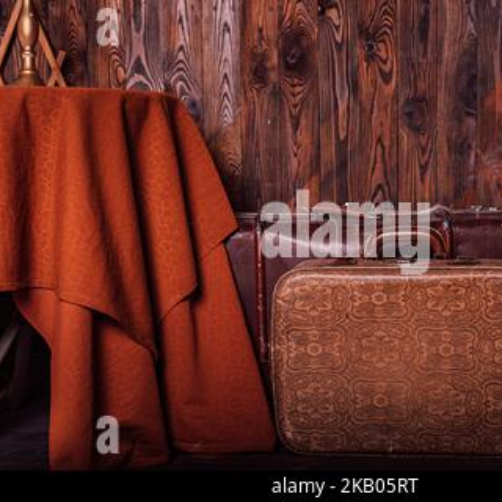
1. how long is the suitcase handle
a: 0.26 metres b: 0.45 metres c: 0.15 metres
c
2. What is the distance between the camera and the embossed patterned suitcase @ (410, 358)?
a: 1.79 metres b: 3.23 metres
a
